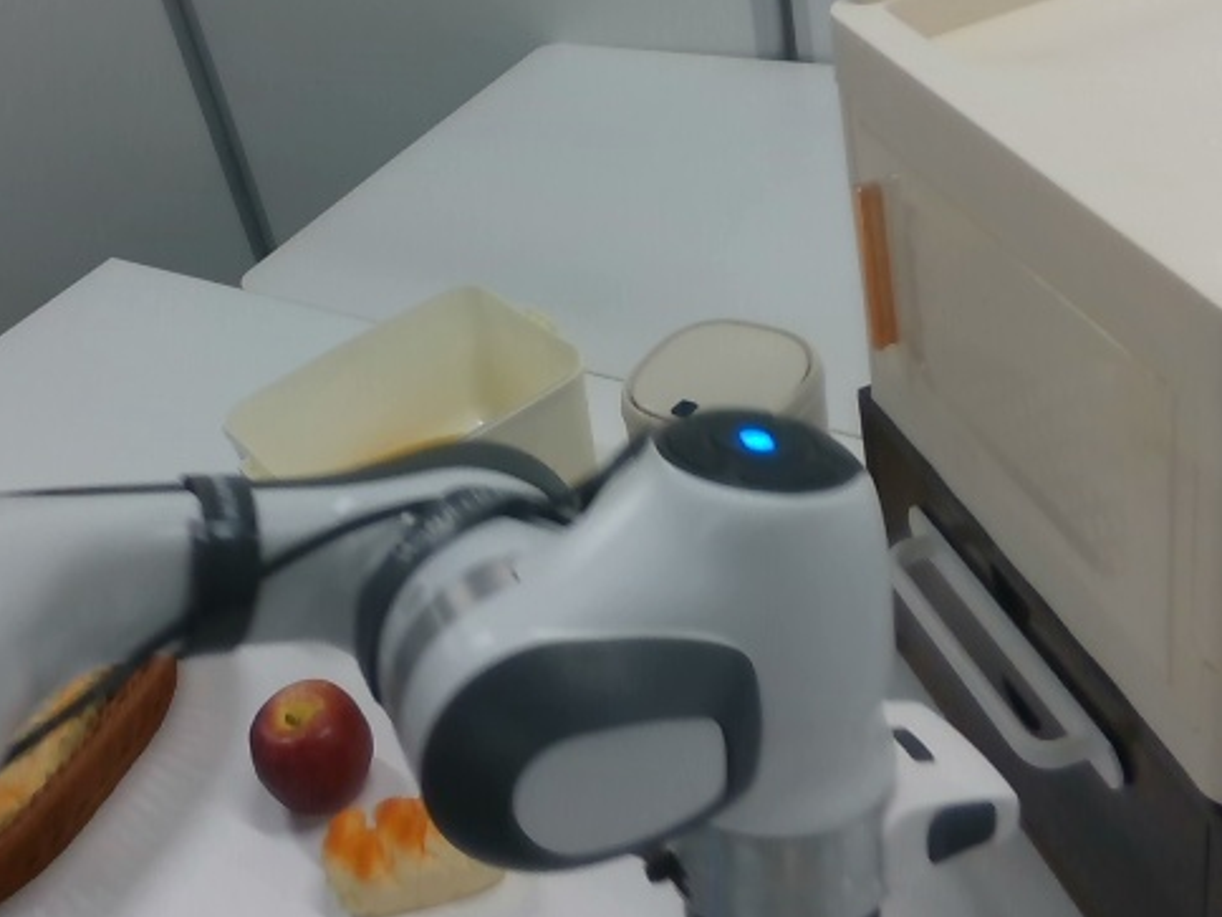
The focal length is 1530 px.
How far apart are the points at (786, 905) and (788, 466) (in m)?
0.162
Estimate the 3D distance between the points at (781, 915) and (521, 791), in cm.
13.1
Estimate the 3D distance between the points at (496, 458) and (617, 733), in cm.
15.1
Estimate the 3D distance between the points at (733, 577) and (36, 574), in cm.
21.9
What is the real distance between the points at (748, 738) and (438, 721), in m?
0.101
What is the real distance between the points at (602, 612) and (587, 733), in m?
0.038
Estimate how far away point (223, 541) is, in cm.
54.4
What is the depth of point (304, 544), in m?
0.560
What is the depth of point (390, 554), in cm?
55.1
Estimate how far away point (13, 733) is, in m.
0.472
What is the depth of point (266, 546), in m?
0.553
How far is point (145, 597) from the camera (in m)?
0.535
